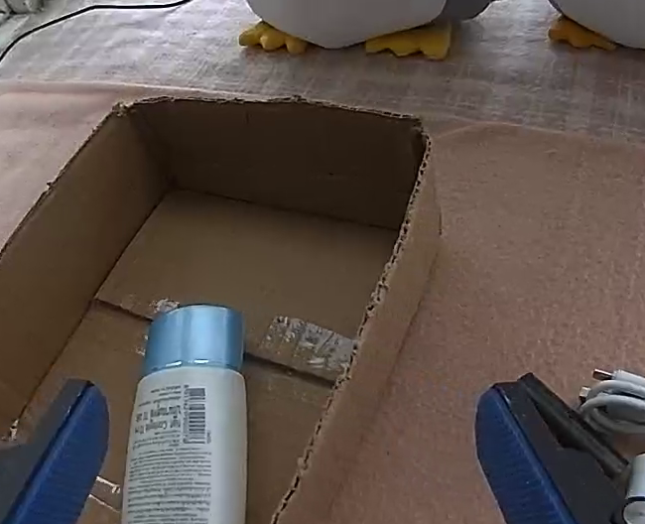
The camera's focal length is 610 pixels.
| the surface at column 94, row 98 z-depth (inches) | 16.9 |
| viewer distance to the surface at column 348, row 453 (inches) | 8.1 |
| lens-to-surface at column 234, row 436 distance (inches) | 8.5 |
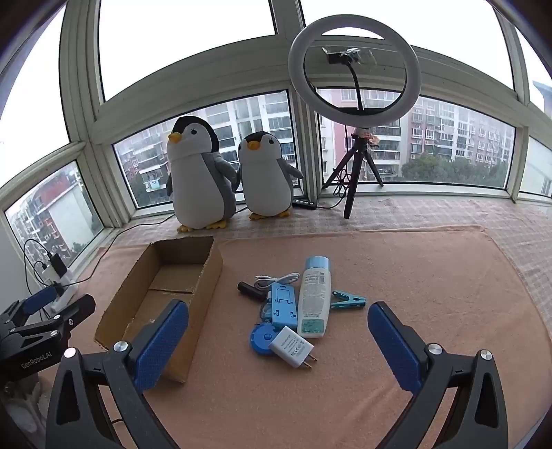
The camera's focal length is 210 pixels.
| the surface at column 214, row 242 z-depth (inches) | 14.7 |
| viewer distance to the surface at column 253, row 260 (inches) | 16.6 |
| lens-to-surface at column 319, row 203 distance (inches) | 22.4 |
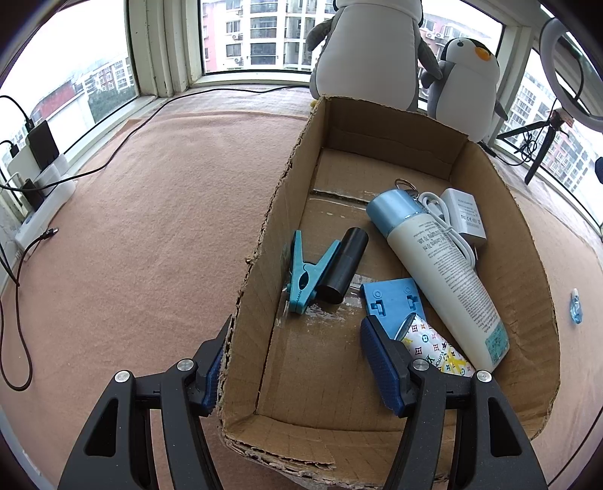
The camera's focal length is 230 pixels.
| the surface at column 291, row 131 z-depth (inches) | 10.1 |
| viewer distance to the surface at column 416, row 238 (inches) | 5.2 |
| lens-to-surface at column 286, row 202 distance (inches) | 4.5 |
